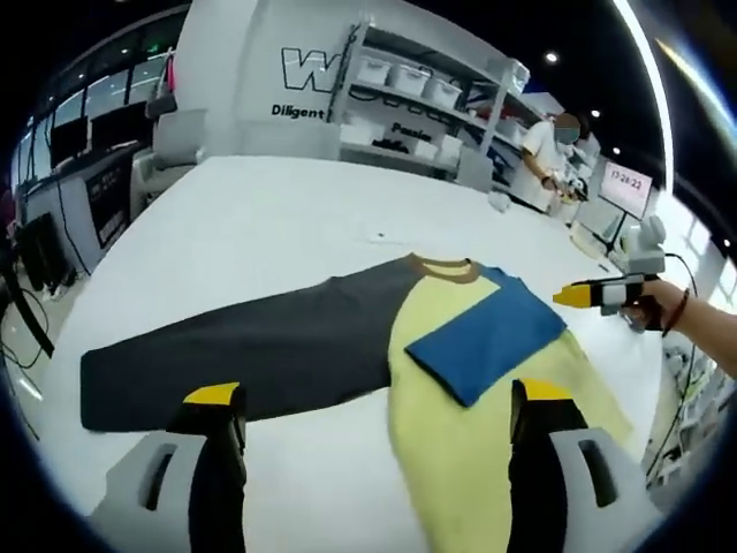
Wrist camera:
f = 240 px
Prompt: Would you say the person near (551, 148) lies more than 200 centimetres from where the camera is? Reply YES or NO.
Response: NO

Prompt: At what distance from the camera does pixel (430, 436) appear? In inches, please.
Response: I'd say 6.4 inches.

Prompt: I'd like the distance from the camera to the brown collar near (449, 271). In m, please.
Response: Depth: 0.374 metres.

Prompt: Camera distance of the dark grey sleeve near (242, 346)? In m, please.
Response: Depth: 0.189 metres.

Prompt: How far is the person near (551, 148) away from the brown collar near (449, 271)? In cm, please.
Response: 148.3 centimetres

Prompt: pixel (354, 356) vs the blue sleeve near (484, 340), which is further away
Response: The blue sleeve near (484, 340) is the farther one.

